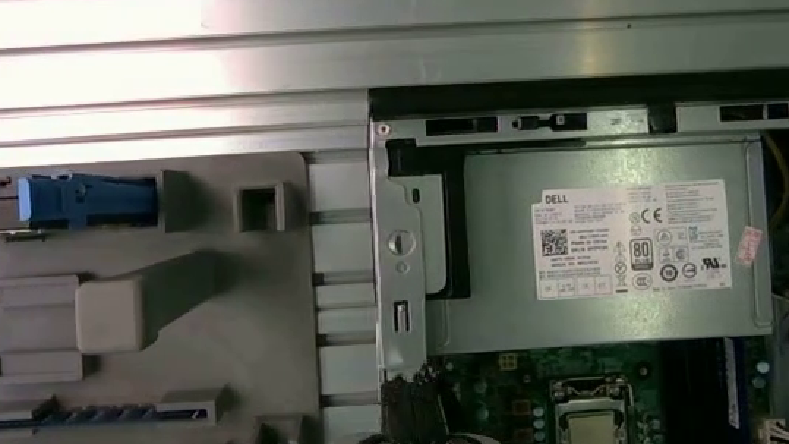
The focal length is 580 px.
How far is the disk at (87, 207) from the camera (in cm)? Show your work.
True size ≈ 2.4 cm
Edge pixels: (87, 175), (87, 227)
Size in pixels = 227 - 175 = 52 px
Depth = focal length · true size / size in pixels = 580 · 2.4 / 52 = 26.8 cm
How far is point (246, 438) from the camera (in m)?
0.365
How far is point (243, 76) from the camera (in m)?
0.382
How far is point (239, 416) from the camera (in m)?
0.367
